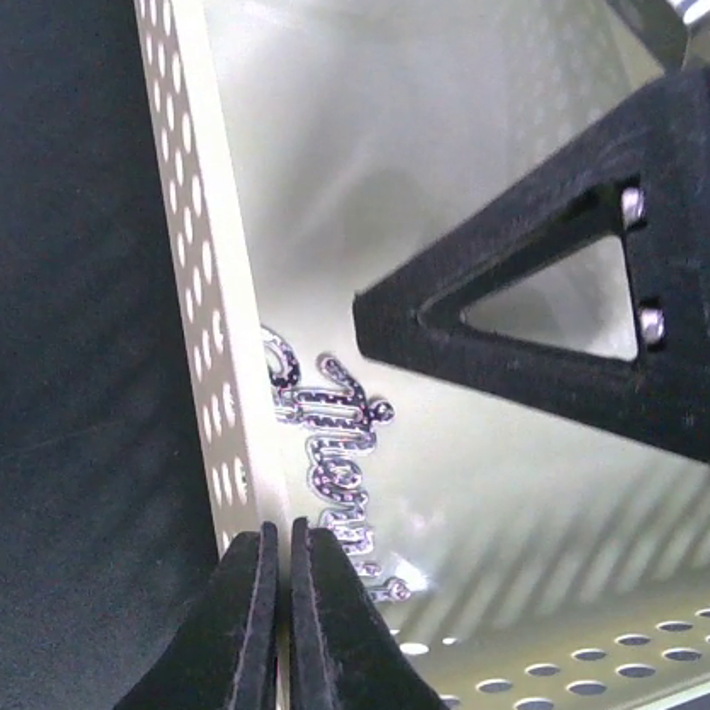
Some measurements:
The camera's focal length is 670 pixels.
Based on this wrist cam shot, is the pale yellow perforated basket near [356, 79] left of where the TCP is now? -> No
How far forward until the jaws are level with the pale yellow perforated basket (centimetres)? Leave out the unit. -> 16.1
Check the wrist cam and decide if the hand goes up or down to aim at the pale yellow perforated basket. -> up
